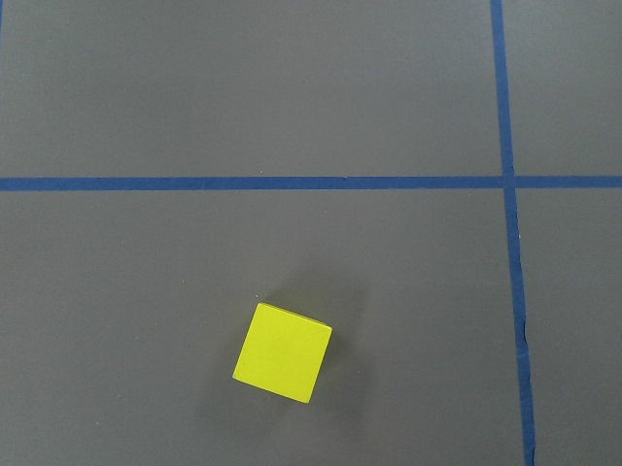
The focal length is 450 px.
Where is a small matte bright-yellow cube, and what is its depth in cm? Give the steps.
Position in the image: (286, 344)
Edges: (270, 390), (295, 314)
Size in the image = √((295 − 270)² + (390 − 314)²) = 80 px
True size ≈ 5.0 cm
Depth = focal length × true size ÷ size in the image = 450 × 5.0 ÷ 80 = 28.1 cm
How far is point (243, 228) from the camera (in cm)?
34.2
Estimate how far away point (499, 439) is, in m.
0.338
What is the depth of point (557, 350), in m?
0.349
